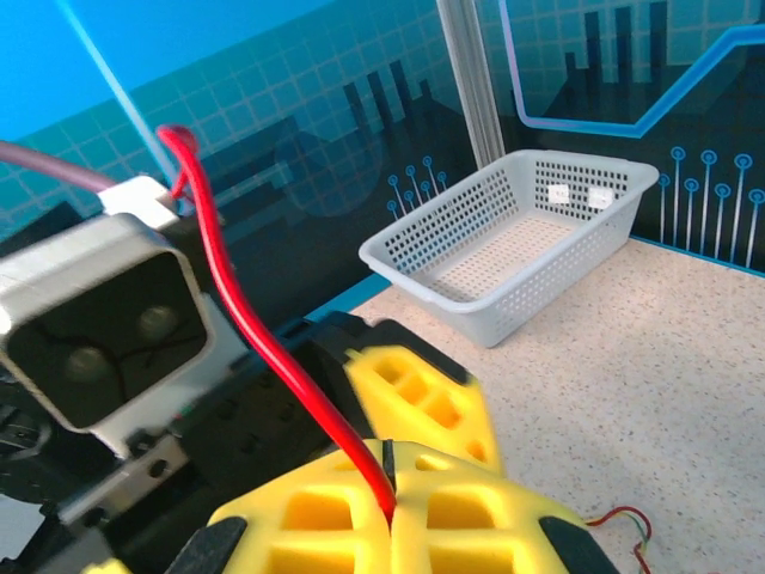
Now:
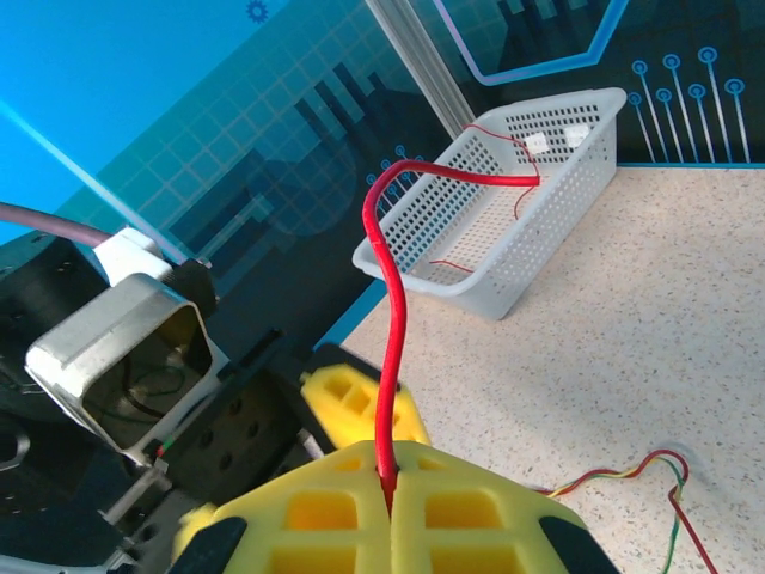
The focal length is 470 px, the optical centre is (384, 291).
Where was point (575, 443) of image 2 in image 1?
[543, 481]
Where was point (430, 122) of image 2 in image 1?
[462, 144]
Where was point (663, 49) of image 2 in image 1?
[705, 144]
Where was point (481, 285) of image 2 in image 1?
[487, 310]
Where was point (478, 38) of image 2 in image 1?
[534, 80]
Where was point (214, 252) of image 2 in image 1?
[223, 205]
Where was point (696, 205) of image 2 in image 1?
[694, 292]
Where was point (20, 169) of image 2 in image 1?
[53, 60]
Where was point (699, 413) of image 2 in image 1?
[666, 481]
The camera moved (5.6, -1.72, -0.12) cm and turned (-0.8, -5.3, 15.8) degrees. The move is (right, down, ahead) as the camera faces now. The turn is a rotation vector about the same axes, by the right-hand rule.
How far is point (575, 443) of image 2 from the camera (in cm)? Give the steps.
Match in image 1: (543, 481)
Lens distortion: small
With the camera's turn undone = (543, 481) rotated by (0.8, 5.3, -15.8) degrees = (639, 423)
Parallax in x = 639 - 575 = 64 px
Pixels from centre = 639 - 384 = 255 px
Depth = (focal length · move right - pixels from centre · move ahead) / parallax = (470 · 5.6 - 255 · (-0.12)) / 64 = (2632 - (-30.6)) / 64 = 2662.6 / 64 = 41.6 cm
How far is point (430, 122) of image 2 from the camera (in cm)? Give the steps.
Match in image 1: (462, 144)
Lens distortion: small
With the camera's turn undone = (462, 144) rotated by (0.8, 5.3, -15.8) degrees = (462, 112)
Parallax in x = 462 - 430 = 32 px
Pixels from centre = 462 - 384 = 78 px
Depth = (focal length · move right - pixels from centre · move ahead) / parallax = (470 · 5.6 - 78 · (-0.12)) / 32 = (2632 - (-9.36)) / 32 = 2641.36 / 32 = 82.5 cm
